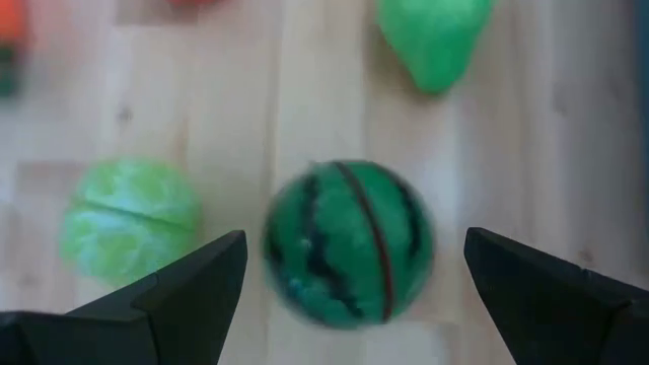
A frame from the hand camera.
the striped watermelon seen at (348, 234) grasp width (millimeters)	55
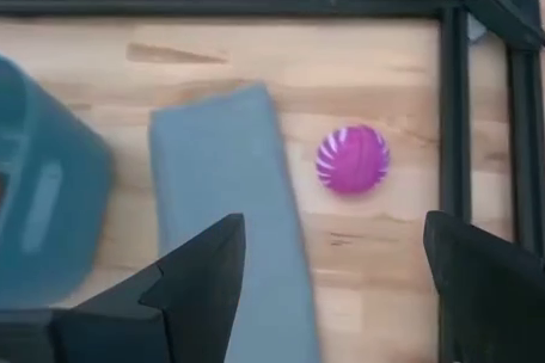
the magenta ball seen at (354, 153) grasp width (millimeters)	53
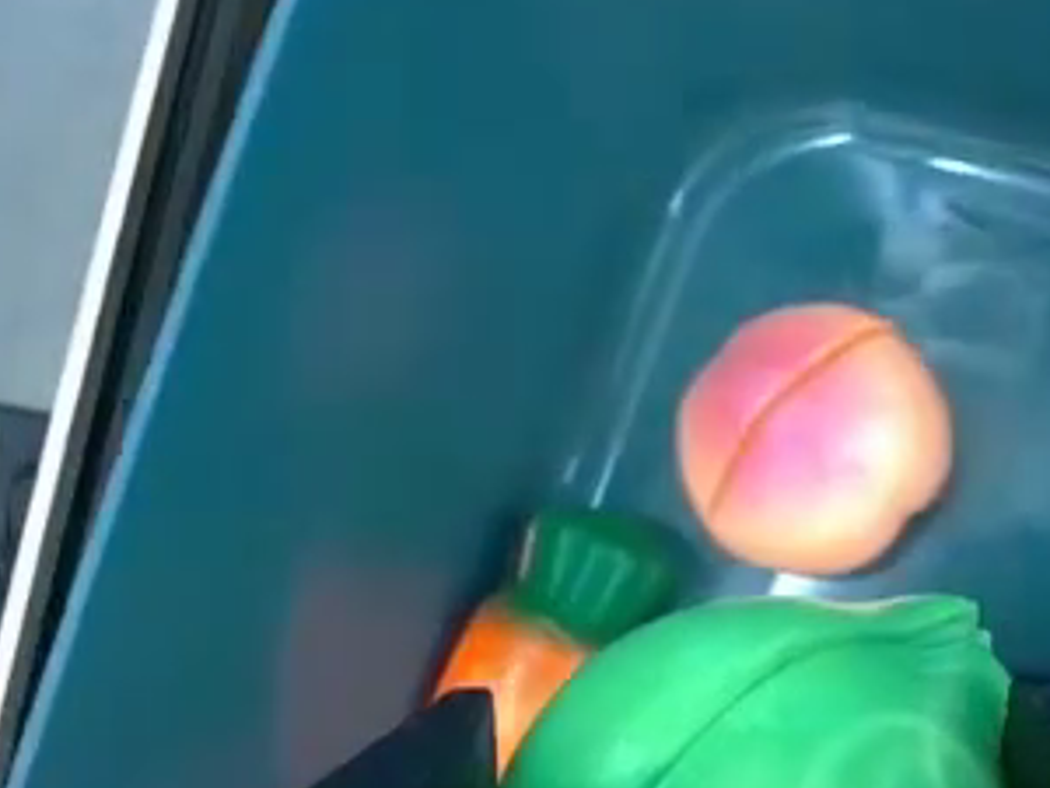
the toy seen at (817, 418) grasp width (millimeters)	52
